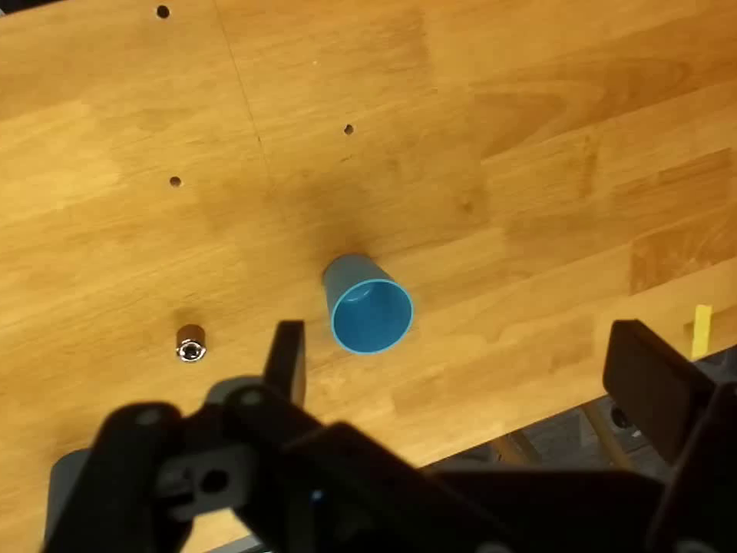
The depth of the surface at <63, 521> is 3.2 inches.
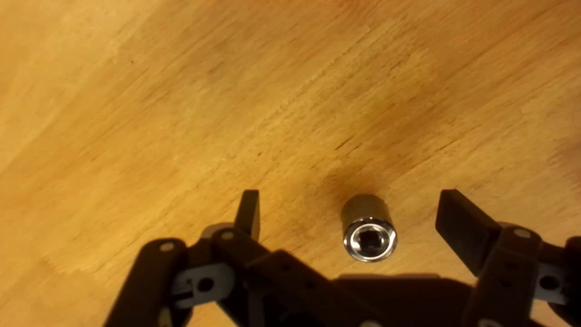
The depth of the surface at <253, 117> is 7.4 inches.
